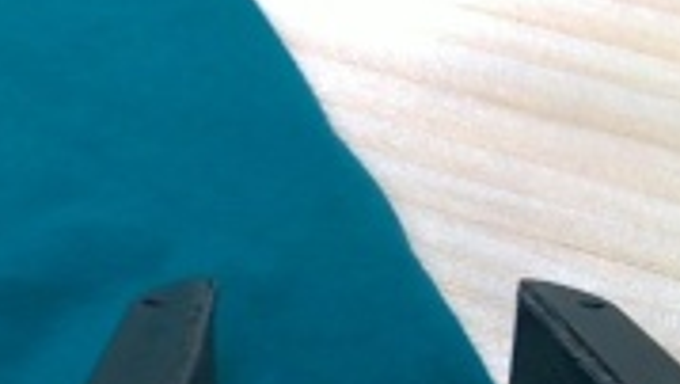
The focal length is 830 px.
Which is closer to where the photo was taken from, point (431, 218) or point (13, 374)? point (13, 374)
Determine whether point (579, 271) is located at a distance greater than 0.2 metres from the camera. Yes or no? no
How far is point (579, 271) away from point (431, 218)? 0.025 metres
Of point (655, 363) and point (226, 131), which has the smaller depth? point (655, 363)
